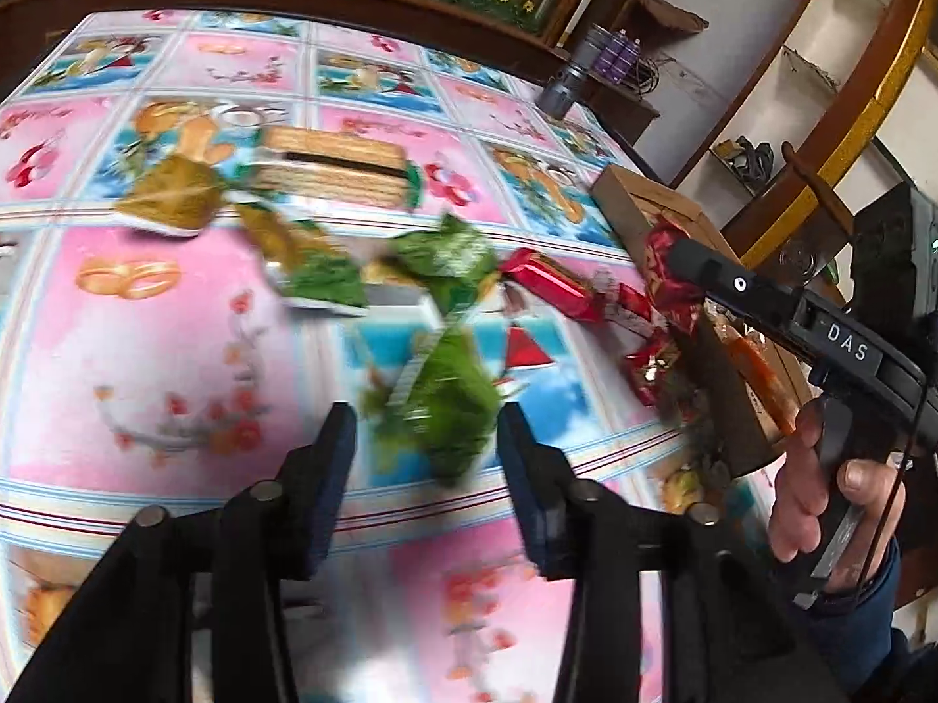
Quick one: is the green snack packet near (453, 258) under 7 centimeters wide?
Options: Yes | No
Yes
What's the distance between the cardboard box near (628, 198) and the green snack packet near (453, 258)?
Options: 11 centimeters | 23 centimeters | 16 centimeters
23 centimeters
